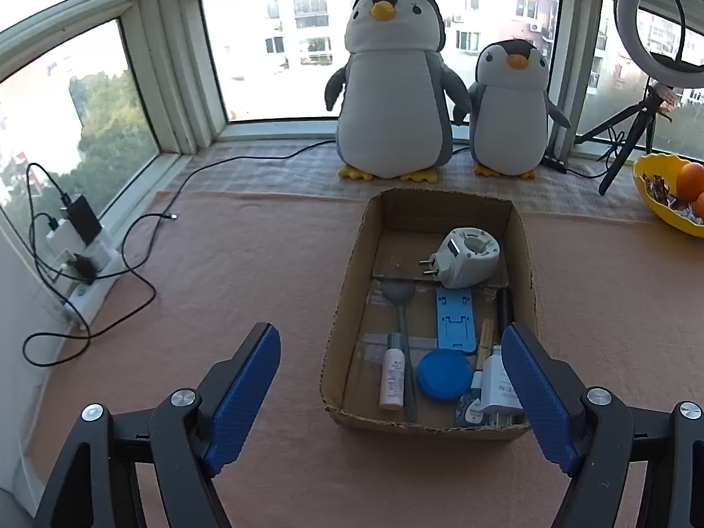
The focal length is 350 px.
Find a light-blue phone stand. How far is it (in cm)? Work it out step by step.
Pixel: (455, 321)
Endpoints: (436, 322), (474, 320)
Span in pixels = √((474 − 436)² + (322 − 320)²) = 38 px
Physical span ≈ 3.9 cm
Distance from the camera = focal length × physical span / span in pixels = 350 × 3.9 / 38 = 35.9 cm
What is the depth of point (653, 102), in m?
0.414
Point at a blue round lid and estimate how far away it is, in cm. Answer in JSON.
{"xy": [444, 375], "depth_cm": 28.8}
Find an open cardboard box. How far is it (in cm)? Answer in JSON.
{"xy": [353, 276], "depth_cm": 33.7}
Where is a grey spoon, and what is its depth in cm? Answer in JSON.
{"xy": [404, 338], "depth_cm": 32.9}
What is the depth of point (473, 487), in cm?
22.9
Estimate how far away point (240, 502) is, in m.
0.214
